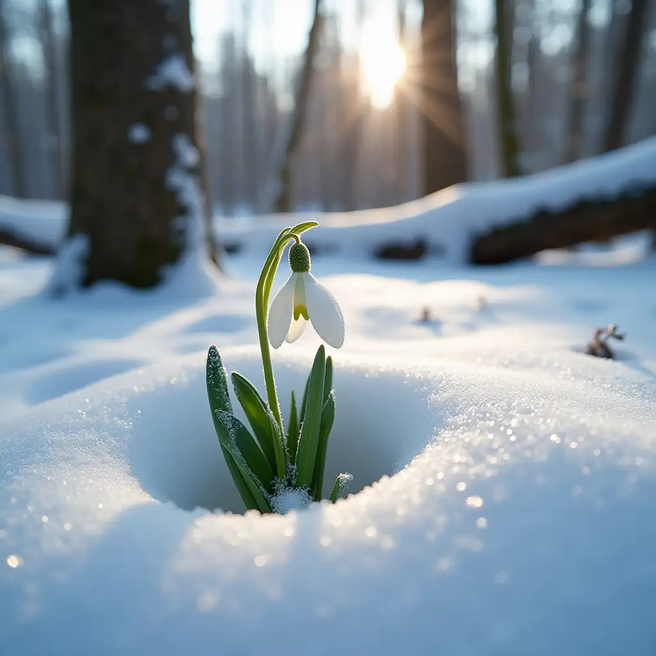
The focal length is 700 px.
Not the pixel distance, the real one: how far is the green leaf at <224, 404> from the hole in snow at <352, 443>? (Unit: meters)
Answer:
Best guess: 0.05 m.
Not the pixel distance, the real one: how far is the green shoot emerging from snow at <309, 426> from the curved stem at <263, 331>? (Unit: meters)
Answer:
Best guess: 0.03 m.
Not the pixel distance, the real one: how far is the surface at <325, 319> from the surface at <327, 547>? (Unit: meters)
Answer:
Best guess: 0.06 m.
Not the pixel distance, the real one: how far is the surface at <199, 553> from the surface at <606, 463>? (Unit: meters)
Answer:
Best guess: 0.10 m.
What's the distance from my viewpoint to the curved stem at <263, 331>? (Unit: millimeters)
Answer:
Roughly 204 mm from the viewpoint.
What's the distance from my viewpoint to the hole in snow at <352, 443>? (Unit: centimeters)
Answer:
The camera is 24 cm from the hole in snow at <352, 443>.
